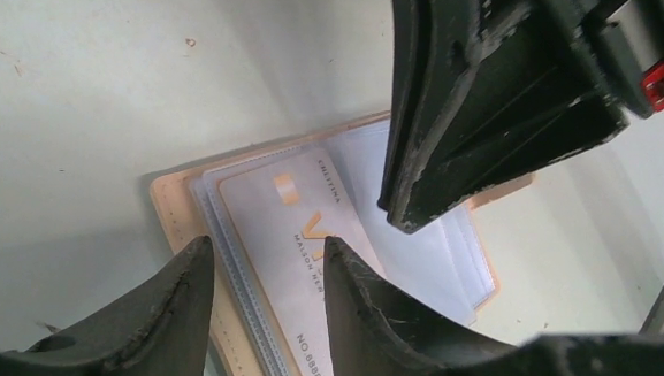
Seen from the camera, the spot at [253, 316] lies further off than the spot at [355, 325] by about 7.0 cm.
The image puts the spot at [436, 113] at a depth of 15.0 cm.
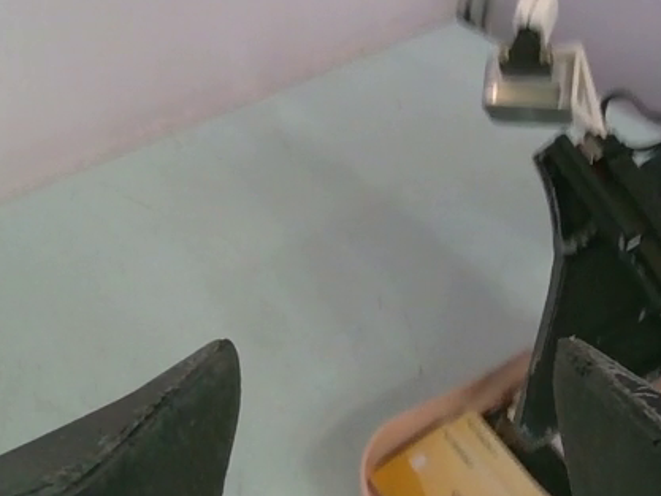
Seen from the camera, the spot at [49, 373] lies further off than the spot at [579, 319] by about 15.1 cm.
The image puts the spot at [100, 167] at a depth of 54.8 cm.
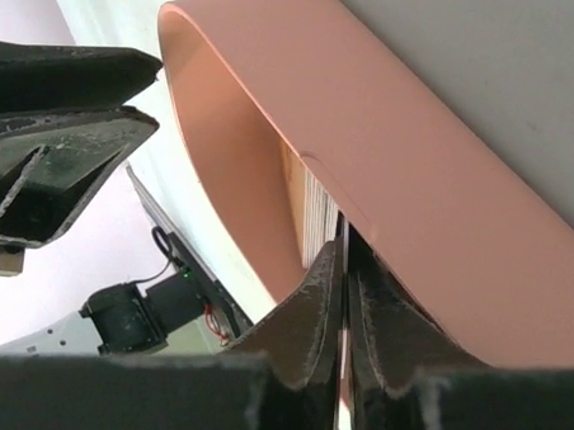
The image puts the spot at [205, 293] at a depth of 67.6 cm.
